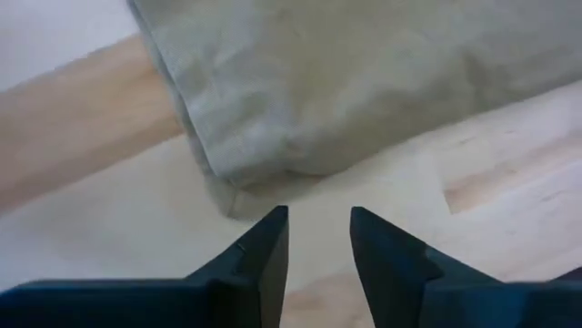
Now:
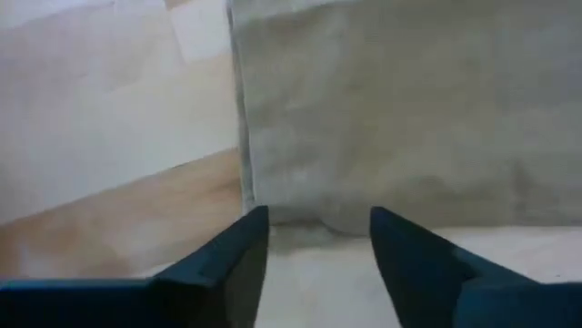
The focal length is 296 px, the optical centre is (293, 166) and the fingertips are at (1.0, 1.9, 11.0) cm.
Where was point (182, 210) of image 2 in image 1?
[112, 105]
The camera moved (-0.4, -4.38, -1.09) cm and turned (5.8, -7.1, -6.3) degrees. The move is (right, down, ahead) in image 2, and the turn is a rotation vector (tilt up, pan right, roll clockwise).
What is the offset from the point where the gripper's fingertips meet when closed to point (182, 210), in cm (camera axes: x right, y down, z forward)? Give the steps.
In image 1: (112, 105)
Lens distortion: small
Without the rotation = (112, 105) rotated by (-5.8, 7.1, 6.3) degrees = (167, 123)
Parallax in y = 123 − 210 = -87 px
Pixels from centre = 123 − 166 = -43 px
Depth = (focal length × move down − pixels from centre × move ahead) / parallax = (296 × (-4.38) − (-43) × (-1.09)) / (-87) = (-1296.48 − 46.87) / (-87) = -1343.35 / (-87) = 15.4 cm
Right of the camera = (x − centre x) × depth / focal length = (182 − 293) × 15.4 / 296 = -5.8 cm
Down from the camera = (y − centre y) × depth / focal length = (210 − 166) × 15.4 / 296 = 2.3 cm
Offset = (right, down, depth) − fingertips = (-5.8, 2.3, 15.4) − (1.0, 1.9, 11.0) = (-6.8, 0.4, 4.4) cm
Between the fingers? no
